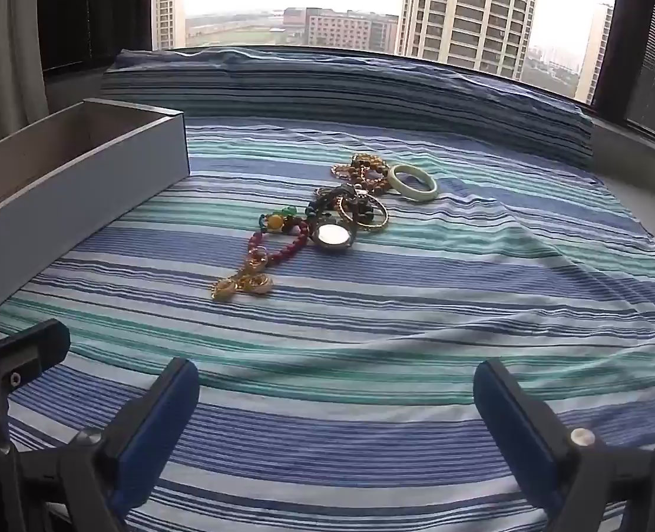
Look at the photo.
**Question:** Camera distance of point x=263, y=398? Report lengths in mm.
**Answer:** Estimated at 260 mm.

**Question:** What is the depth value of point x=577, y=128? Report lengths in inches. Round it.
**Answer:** It's 27 in away.

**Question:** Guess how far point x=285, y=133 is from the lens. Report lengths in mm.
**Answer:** 646 mm or so.

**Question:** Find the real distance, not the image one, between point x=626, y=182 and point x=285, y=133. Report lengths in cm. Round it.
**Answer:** About 91 cm, straight-line.

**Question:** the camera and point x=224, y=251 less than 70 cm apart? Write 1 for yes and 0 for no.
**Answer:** 1

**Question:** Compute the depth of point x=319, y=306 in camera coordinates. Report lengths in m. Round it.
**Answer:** It's roughly 0.34 m from the lens.

